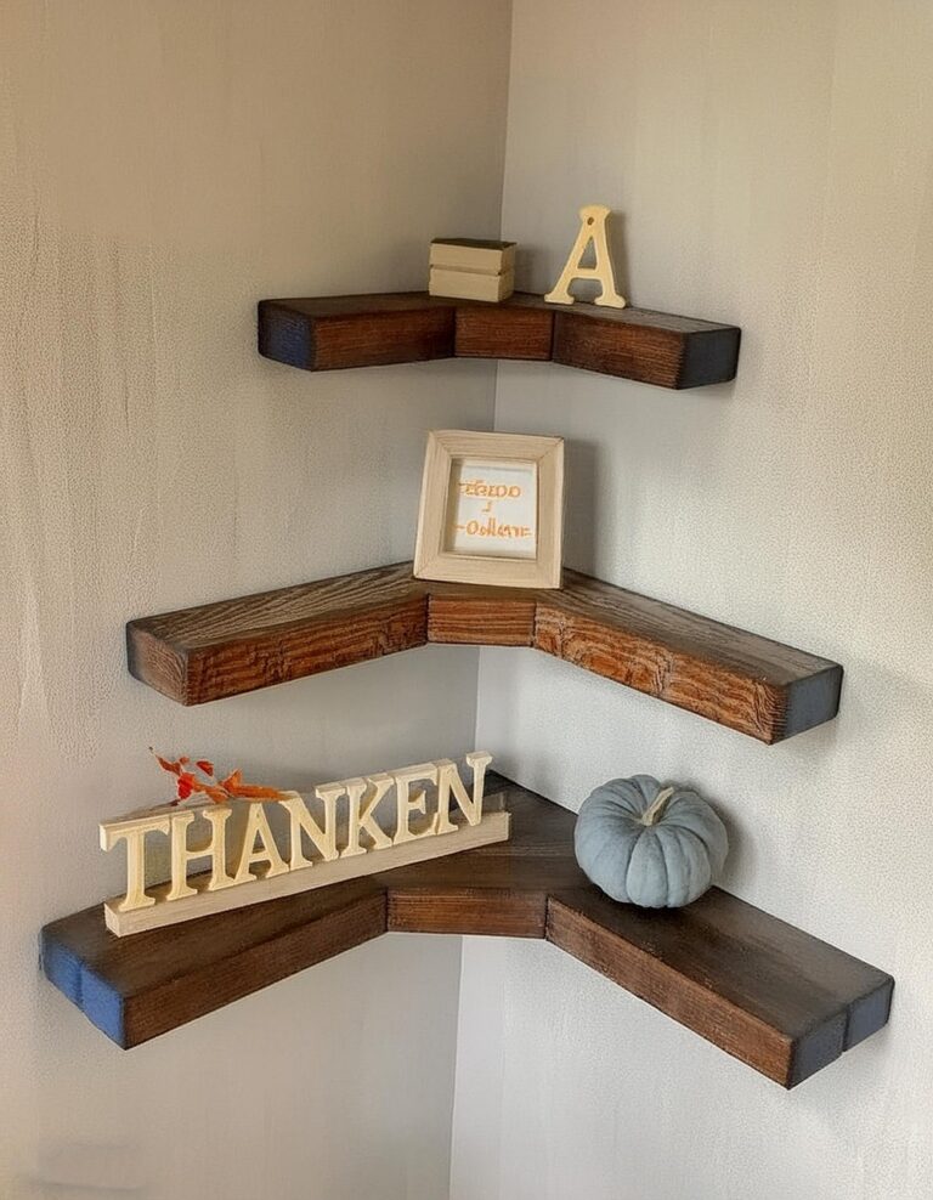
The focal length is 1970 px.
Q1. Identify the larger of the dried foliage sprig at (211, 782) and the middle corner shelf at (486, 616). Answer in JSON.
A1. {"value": "middle corner shelf"}

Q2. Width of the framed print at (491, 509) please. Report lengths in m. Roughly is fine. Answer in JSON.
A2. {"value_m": 0.1}

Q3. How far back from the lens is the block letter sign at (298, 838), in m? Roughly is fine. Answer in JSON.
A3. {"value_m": 1.5}

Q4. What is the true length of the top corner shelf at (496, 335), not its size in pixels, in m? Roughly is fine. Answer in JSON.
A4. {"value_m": 0.3}

